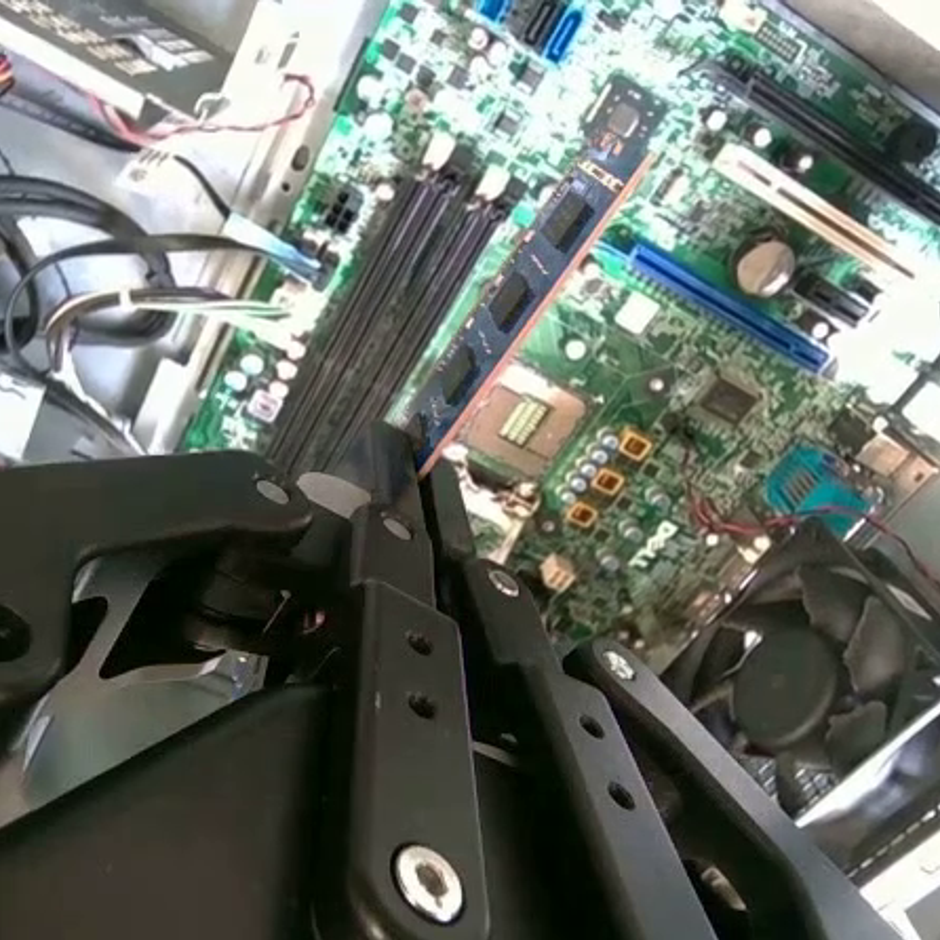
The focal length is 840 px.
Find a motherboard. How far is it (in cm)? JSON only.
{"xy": [692, 353], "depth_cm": 32.4}
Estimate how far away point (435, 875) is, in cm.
6.3
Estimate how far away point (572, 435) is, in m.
0.340
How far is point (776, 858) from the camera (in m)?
0.091
